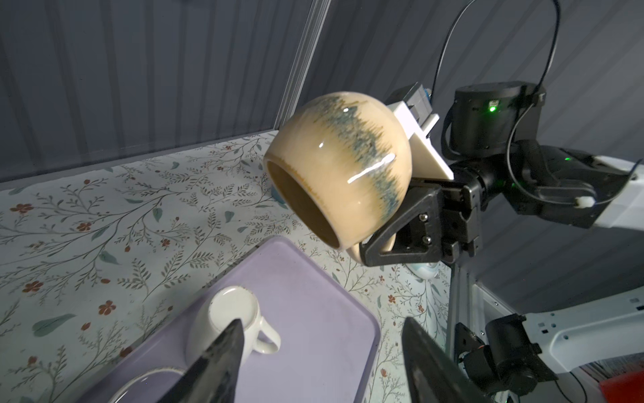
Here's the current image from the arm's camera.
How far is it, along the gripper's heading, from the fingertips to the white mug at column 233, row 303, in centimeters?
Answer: about 12 cm
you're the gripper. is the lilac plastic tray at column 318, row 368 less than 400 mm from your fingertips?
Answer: yes
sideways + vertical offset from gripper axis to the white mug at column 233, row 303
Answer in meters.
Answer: 0.10 m left / 0.12 m down
